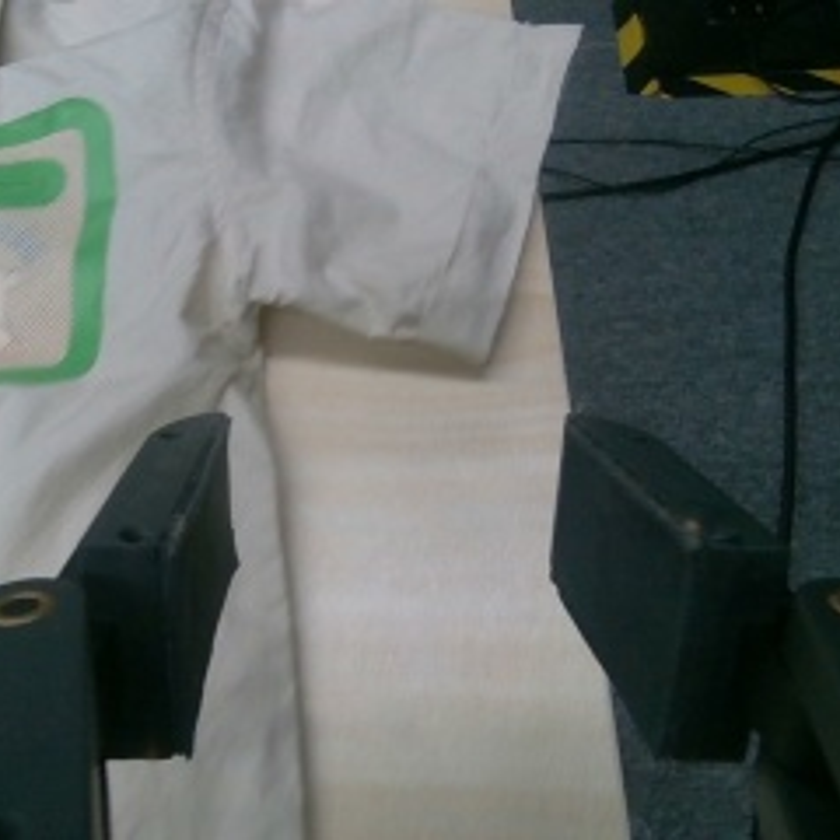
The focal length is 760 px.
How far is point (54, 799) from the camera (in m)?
0.048
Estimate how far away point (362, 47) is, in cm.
26.5
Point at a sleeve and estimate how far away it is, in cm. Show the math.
Pixel: (383, 103)
Edges: (217, 122), (534, 196)
Apparent size = √((534 − 217)² + (196 − 122)²) = 326 px
Real size ≈ 10.7 cm
Distance from the camera = focal length × real size ÷ apparent size = 760 × 10.7 ÷ 326 = 24.9 cm
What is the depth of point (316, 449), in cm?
18.9
